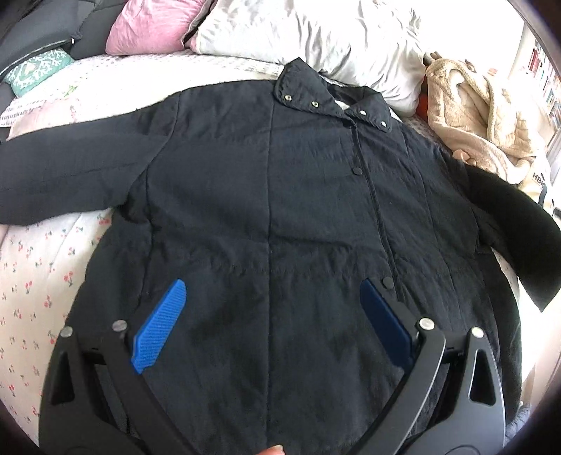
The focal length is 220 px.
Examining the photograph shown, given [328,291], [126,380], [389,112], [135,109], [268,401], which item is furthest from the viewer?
[389,112]

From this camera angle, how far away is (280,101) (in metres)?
0.306

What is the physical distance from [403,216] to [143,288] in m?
0.312

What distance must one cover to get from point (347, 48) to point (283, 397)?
745 millimetres

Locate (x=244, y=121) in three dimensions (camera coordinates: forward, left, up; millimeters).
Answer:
(272, 42, 138)

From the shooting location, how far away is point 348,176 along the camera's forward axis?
27.4cm

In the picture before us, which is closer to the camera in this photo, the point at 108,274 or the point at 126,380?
the point at 126,380

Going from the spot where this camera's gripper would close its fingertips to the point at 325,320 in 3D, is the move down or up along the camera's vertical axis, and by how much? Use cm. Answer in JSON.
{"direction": "down", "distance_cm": 5.0}

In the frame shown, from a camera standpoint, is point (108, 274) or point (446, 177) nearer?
point (108, 274)

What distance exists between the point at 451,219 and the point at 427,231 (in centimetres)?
8.3

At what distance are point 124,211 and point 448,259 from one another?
415 mm

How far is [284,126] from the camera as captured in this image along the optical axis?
288mm

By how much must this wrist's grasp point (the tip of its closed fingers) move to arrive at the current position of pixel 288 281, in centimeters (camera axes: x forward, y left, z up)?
(5.2, -1.2, -1.6)

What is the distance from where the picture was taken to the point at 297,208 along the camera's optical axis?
22.5 cm

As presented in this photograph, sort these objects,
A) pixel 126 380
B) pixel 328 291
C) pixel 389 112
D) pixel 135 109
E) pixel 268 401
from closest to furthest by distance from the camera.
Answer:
pixel 126 380 → pixel 268 401 → pixel 328 291 → pixel 135 109 → pixel 389 112

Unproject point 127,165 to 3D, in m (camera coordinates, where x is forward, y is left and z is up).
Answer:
(0.190, 0.161, 0.062)

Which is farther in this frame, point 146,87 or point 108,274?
point 146,87

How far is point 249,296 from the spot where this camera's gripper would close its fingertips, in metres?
0.049

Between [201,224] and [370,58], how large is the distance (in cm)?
68.0

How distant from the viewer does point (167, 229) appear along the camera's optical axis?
0.589 feet

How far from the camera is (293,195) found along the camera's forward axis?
0.233 metres

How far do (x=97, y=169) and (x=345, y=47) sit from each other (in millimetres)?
659

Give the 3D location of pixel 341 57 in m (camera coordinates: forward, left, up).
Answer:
(0.468, -0.192, 0.476)

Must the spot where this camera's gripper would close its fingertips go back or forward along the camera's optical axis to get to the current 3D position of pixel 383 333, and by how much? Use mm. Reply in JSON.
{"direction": "back", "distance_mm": 53}

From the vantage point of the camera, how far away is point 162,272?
0.513 feet

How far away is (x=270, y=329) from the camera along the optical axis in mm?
155

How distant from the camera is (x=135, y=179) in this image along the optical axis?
0.636 feet
